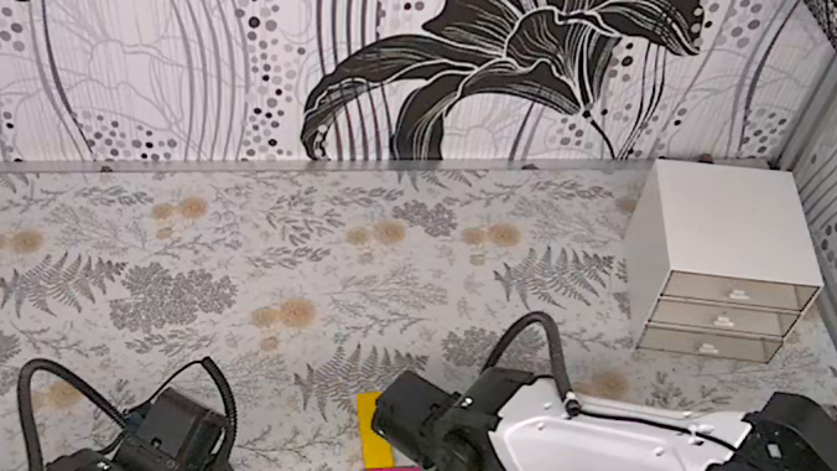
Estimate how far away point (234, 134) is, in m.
1.246
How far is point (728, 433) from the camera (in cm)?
52.5
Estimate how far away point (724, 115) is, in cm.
122.4
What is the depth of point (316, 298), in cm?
110.2
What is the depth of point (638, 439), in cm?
55.9
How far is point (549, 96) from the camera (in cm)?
119.4
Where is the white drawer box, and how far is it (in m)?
(726, 274), 0.922 m
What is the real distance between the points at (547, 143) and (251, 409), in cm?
56.6
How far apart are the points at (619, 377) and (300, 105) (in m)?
0.527
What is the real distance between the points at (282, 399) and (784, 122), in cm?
78.5
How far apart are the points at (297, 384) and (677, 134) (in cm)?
64.6
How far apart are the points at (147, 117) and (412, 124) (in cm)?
35.8
